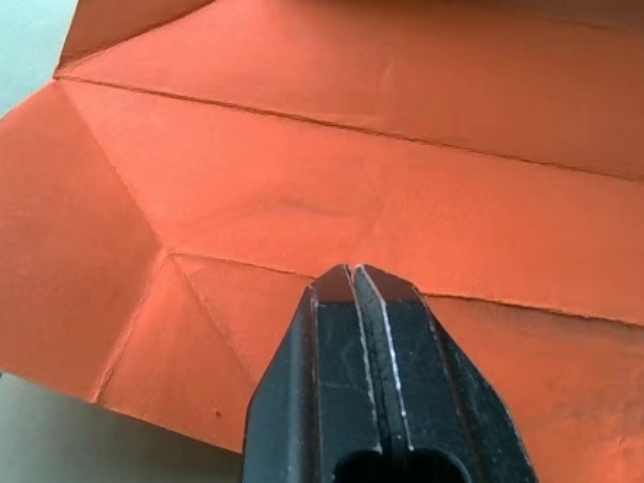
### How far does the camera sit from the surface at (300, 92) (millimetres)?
131 millimetres.

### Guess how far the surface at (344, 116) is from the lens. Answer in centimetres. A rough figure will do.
13 centimetres.

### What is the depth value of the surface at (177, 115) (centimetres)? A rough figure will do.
12 centimetres.

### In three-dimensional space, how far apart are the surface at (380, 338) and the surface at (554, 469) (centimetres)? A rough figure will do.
4 centimetres.

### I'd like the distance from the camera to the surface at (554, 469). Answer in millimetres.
90 millimetres.

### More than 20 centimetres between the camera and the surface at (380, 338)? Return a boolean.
False

